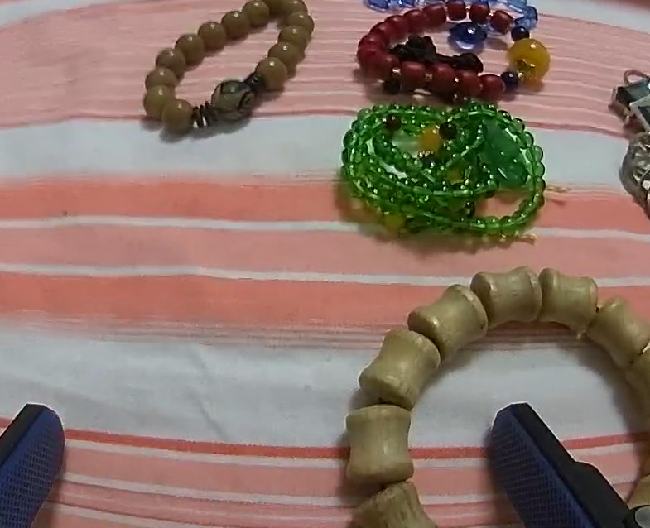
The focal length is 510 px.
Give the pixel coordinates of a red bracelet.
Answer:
(436, 58)

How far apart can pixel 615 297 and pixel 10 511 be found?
146 millimetres

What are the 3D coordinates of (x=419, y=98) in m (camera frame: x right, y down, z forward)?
(0.034, -0.057, 0.171)

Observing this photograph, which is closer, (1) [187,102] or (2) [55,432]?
(2) [55,432]

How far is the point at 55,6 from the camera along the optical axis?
0.210m

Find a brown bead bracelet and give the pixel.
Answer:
(229,66)

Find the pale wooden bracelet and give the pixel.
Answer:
[445, 331]

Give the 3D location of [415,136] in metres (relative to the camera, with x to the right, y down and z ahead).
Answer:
(0.028, -0.038, 0.150)

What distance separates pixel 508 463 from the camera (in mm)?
100

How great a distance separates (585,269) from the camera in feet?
0.449

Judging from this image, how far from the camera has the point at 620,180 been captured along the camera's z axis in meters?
0.155

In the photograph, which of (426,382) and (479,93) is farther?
(479,93)

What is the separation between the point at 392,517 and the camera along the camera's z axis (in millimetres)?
93

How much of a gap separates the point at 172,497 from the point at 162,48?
0.166 m

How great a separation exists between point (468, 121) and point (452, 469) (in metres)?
0.100

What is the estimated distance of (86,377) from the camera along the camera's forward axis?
0.382ft

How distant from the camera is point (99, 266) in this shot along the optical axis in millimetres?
133

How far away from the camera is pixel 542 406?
0.116 meters

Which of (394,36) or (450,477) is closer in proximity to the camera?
(450,477)

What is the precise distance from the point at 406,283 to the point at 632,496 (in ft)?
0.268
